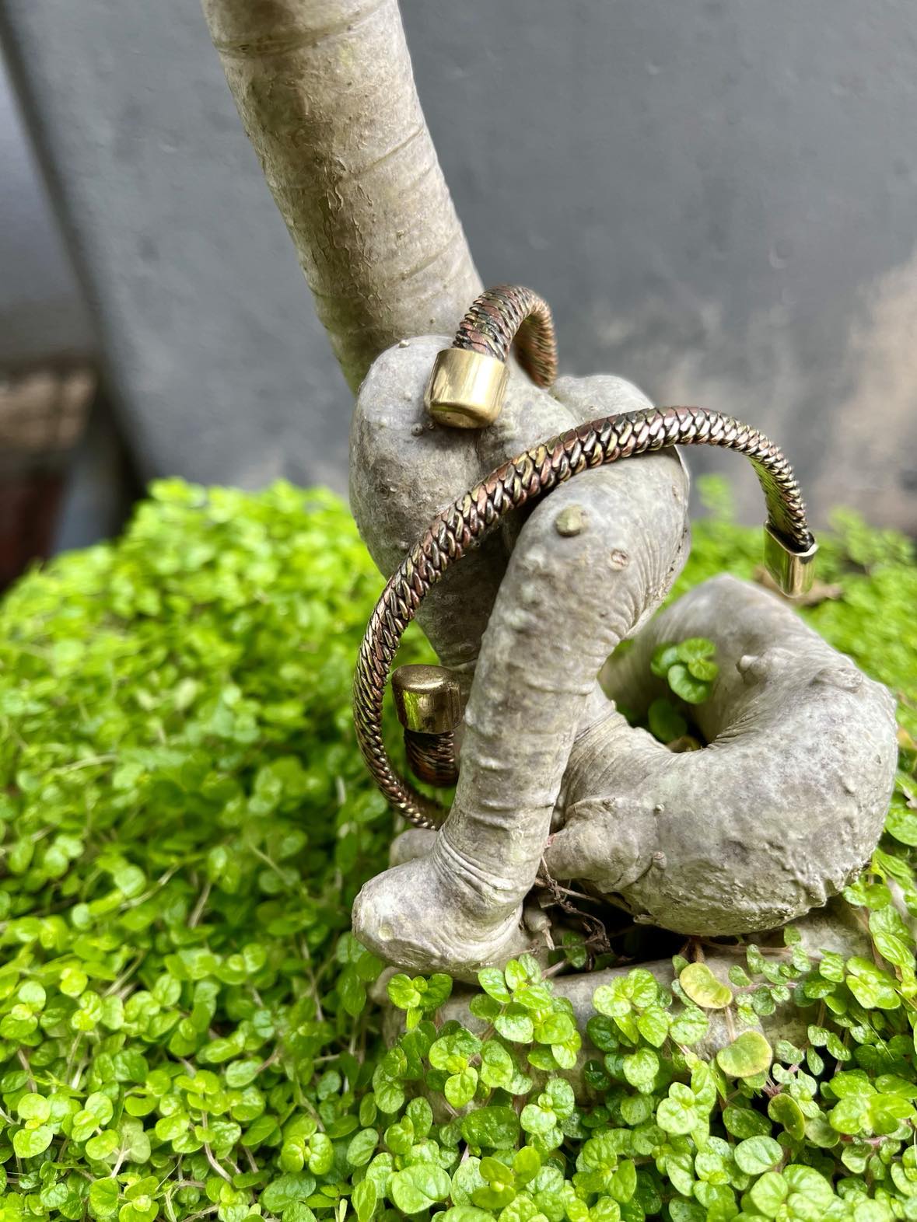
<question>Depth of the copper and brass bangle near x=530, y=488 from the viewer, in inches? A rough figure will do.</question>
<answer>approximately 6 in</answer>
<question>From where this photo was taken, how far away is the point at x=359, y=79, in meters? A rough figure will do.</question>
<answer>approximately 0.16 m</answer>
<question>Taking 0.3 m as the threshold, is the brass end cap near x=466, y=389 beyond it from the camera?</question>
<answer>no</answer>
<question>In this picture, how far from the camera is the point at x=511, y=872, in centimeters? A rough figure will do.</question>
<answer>approximately 16 cm</answer>
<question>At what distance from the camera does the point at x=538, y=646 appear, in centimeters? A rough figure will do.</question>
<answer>approximately 15 cm</answer>
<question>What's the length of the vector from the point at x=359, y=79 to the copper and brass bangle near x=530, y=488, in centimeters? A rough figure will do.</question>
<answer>approximately 6 cm</answer>
